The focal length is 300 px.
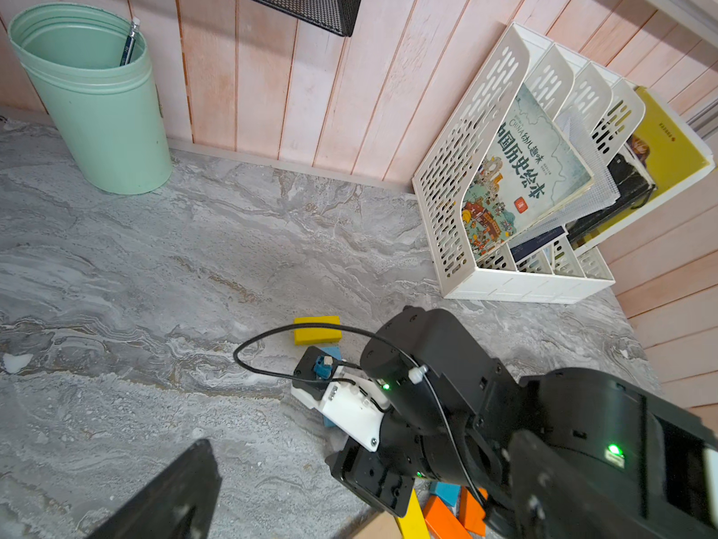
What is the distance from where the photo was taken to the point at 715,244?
0.551 metres

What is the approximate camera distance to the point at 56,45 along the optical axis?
33.9 cm

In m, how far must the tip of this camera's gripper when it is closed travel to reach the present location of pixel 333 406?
0.171

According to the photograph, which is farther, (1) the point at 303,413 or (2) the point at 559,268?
(2) the point at 559,268

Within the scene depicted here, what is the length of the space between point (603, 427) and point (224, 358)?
34.7 centimetres

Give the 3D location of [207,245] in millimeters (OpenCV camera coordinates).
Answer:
(-204, -30, 412)

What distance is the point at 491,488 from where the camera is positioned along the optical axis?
0.162 metres

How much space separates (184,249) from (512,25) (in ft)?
1.725

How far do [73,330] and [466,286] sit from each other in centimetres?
49.6

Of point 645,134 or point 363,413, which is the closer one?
point 363,413

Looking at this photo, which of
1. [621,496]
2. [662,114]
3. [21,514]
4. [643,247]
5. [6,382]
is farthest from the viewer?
[643,247]

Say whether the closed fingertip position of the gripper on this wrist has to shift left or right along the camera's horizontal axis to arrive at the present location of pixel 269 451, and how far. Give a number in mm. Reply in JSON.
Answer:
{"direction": "left", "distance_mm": 98}

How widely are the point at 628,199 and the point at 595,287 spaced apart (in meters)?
0.147

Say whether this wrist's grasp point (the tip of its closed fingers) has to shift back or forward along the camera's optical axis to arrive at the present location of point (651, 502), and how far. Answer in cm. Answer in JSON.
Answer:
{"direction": "forward", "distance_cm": 3.1}

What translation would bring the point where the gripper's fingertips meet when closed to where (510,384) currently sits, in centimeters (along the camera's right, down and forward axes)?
(9.7, 1.8, 9.9)

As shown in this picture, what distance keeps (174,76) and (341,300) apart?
37.9cm

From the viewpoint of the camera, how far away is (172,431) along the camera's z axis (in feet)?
1.000

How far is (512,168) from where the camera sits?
0.455m

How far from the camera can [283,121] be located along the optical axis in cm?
50.7

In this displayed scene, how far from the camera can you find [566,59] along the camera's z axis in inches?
18.03

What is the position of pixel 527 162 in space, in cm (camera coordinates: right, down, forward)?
(24.6, -14.6, 43.8)

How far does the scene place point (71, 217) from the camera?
0.372 metres

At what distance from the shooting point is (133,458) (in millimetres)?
285

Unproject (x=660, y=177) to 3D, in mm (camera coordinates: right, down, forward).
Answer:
(464, -133, 457)

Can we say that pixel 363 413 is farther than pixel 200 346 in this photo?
No

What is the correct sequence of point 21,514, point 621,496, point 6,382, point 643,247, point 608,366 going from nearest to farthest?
point 621,496 < point 21,514 < point 6,382 < point 608,366 < point 643,247

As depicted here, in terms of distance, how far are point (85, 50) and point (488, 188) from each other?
1.797 ft
